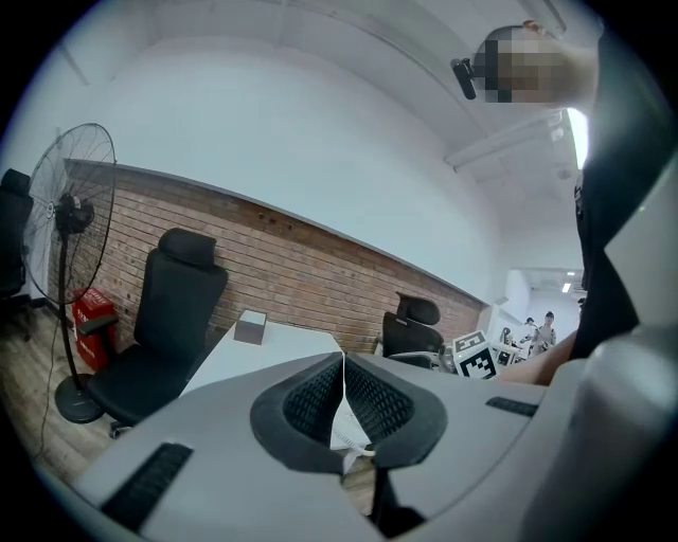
- Which of the point at (481, 255) and the point at (291, 233) is at the front, depth-wise?
- the point at (291, 233)
- Which of the point at (340, 286) and the point at (450, 306) is at the front, depth-wise?
- the point at (340, 286)
- Which of the point at (272, 277) and the point at (268, 358) is at the front, depth-wise?
- the point at (268, 358)
- Camera distance of the point at (254, 145)?
- 75.3 cm
- Kindly provide the distance between the point at (291, 233) and the point at (481, 255).
- 237.0 cm
